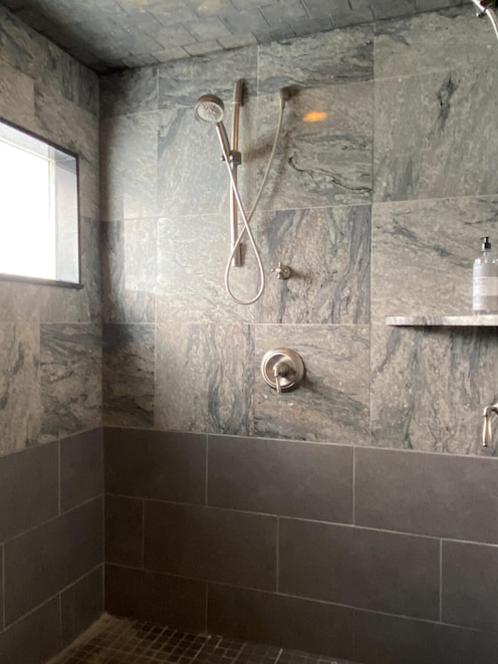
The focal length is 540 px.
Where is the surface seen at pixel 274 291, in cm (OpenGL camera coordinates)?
(9, 15, -197)

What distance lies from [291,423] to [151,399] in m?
0.58

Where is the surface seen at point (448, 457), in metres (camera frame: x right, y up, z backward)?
(0.65, -0.41, -1.79)

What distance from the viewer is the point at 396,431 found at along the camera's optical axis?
1841 mm

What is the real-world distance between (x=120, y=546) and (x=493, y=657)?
1373mm

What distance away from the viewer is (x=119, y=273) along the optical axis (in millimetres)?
2180

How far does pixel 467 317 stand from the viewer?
1.52 meters

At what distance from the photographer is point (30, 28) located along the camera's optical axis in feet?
6.01

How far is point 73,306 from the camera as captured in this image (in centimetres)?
204

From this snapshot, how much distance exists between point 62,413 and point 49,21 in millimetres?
1364

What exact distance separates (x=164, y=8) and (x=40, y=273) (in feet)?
3.33

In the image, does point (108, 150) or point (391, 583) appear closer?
point (391, 583)

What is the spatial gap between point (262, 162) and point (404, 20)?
0.65 m

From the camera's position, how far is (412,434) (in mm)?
1825

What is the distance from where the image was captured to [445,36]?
1.77m

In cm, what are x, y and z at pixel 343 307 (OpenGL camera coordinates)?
(33, 8, -189)

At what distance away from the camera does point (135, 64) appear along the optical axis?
2114 millimetres

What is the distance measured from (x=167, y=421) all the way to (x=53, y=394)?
44cm

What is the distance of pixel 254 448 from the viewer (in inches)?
78.5

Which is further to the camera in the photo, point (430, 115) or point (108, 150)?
point (108, 150)
